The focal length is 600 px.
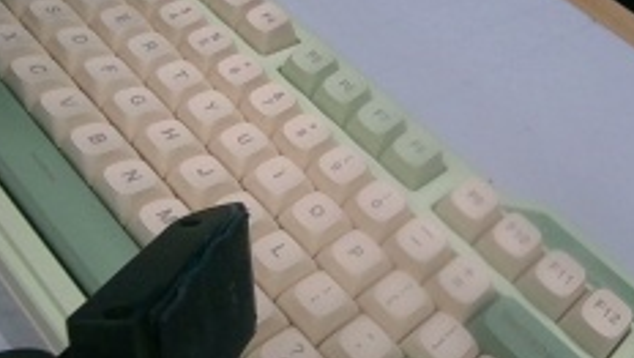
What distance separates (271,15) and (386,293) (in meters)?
0.131

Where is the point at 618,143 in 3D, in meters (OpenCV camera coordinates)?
(0.163, -0.020, 0.302)

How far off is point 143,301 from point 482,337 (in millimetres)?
123

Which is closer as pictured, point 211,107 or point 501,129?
point 211,107

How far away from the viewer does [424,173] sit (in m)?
0.209

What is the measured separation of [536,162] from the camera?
0.914ft

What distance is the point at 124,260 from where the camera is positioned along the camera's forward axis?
17.2 cm

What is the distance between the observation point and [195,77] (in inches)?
8.91

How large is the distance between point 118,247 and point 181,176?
1.21 inches

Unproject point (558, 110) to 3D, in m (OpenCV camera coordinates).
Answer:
(0.132, -0.038, 0.313)

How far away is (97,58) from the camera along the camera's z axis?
0.226 m

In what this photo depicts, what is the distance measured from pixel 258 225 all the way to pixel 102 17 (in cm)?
11.2

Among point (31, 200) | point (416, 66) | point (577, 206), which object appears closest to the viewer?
point (31, 200)

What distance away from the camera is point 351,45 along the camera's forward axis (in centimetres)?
31.7

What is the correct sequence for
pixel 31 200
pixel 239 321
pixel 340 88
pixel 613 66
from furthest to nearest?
pixel 613 66 → pixel 340 88 → pixel 31 200 → pixel 239 321

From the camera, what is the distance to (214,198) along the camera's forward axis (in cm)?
19.1

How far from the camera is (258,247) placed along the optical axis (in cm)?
18.0

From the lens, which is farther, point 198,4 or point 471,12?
point 471,12

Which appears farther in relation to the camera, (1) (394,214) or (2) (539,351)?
(1) (394,214)

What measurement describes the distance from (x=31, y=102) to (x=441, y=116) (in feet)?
0.562

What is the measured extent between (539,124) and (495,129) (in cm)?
2.9

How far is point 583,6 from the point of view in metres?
0.437

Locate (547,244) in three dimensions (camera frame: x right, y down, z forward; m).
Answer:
(0.080, 0.023, 0.197)
